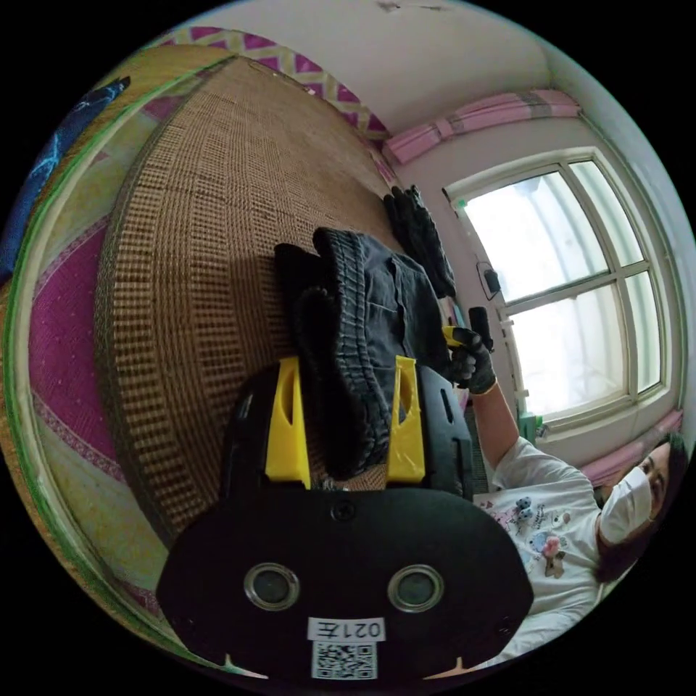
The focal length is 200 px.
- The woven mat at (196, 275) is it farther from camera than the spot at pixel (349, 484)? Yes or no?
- no
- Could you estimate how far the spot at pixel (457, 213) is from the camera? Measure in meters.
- 1.232m
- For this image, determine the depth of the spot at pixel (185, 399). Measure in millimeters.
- 110mm
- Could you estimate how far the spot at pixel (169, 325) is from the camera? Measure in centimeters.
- 10.9cm
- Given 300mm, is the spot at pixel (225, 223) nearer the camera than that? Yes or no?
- yes
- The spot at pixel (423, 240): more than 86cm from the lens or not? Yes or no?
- no
